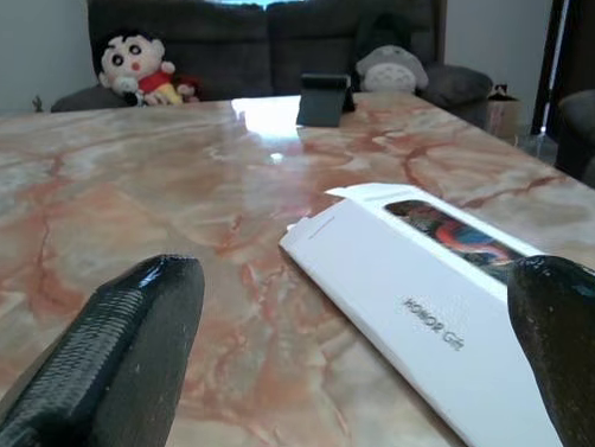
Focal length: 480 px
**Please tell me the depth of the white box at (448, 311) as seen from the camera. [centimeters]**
23.1 centimeters

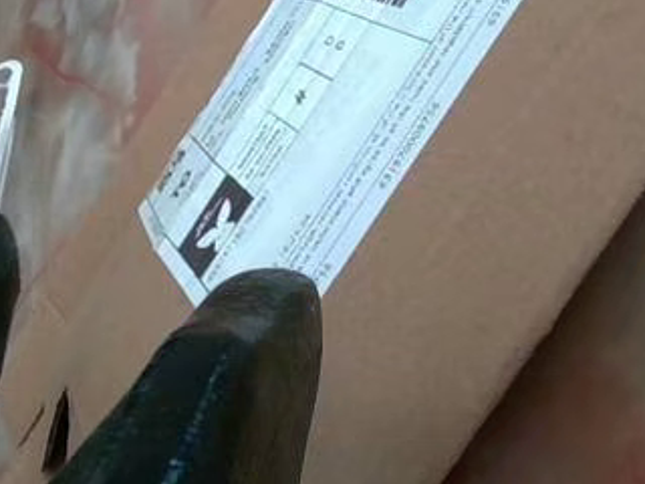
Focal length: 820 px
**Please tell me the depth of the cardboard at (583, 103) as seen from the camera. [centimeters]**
11.1 centimeters

